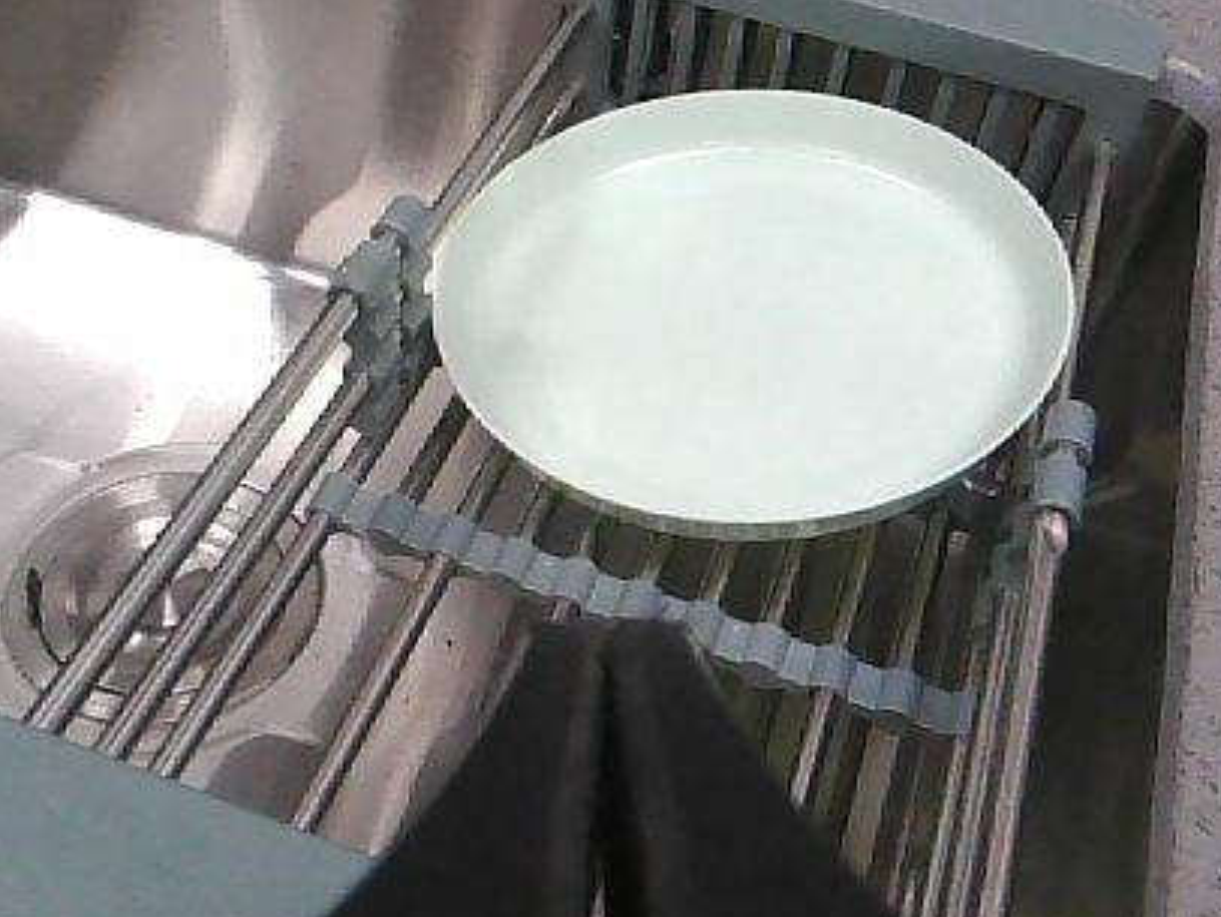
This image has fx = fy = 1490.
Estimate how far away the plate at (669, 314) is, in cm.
39.7
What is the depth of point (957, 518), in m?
0.371
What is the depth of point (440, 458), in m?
0.395
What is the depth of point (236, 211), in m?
0.610
